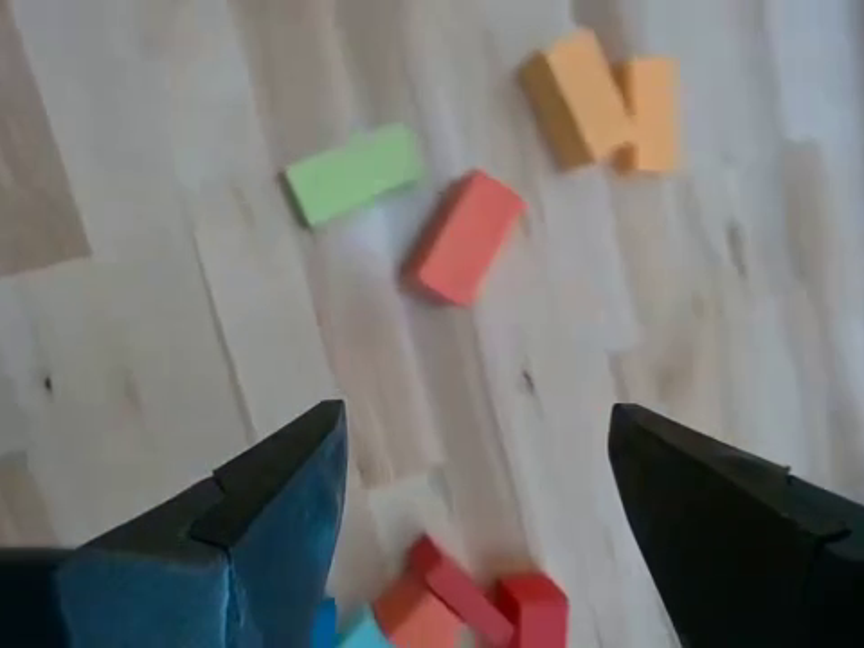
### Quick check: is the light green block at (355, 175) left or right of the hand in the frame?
left

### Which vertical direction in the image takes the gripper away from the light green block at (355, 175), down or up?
down

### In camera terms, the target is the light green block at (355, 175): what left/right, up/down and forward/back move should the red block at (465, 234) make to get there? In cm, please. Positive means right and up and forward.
-5.1, 2.7, -0.3

